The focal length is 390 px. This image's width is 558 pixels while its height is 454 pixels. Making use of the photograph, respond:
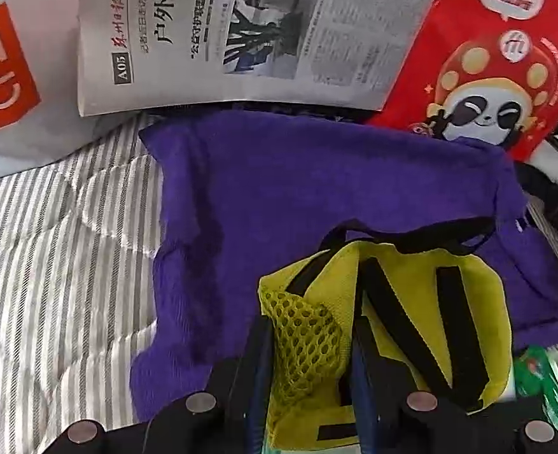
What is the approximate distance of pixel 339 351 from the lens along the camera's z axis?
0.349 feet

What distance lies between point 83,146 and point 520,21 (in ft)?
1.31

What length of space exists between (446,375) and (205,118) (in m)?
0.25

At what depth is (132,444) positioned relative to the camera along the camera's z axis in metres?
0.07

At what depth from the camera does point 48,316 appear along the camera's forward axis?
0.689ft

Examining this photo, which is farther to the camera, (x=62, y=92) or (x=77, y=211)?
(x=77, y=211)

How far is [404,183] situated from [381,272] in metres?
0.24

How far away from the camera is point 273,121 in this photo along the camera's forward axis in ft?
1.01

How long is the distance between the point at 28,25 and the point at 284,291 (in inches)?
7.68

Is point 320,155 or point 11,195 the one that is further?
point 320,155

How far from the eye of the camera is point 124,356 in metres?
0.21

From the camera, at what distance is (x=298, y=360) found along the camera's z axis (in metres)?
0.11

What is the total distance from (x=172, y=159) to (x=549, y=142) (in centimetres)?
42.2

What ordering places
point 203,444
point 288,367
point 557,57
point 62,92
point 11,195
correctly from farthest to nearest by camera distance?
point 557,57 > point 11,195 > point 62,92 > point 288,367 > point 203,444

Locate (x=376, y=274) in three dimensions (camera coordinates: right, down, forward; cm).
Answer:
(3.3, 1.6, 13.0)

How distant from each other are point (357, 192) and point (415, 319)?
0.20 metres

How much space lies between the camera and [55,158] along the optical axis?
0.28 m

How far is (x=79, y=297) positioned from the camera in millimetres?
223

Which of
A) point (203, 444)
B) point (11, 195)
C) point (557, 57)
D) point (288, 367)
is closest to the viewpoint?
point (203, 444)

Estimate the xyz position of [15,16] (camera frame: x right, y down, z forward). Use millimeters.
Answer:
(-141, -109, 149)

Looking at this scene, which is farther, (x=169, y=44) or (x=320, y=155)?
(x=320, y=155)

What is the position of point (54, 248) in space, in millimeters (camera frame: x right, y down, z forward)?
(-155, 15, 237)

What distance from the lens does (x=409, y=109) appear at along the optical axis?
344 mm
